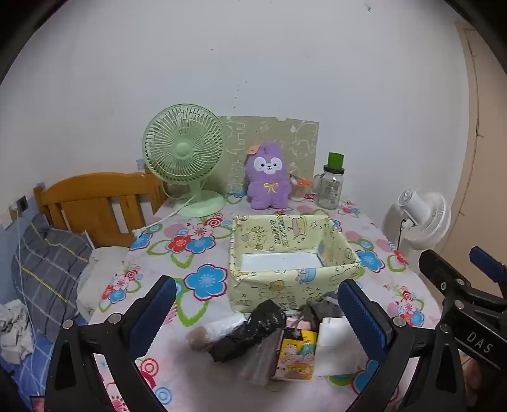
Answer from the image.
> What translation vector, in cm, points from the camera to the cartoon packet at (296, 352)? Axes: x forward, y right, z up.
(20.5, 5.3, -16.8)
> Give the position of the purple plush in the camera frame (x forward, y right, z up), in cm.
(58.7, 4.4, 10.2)
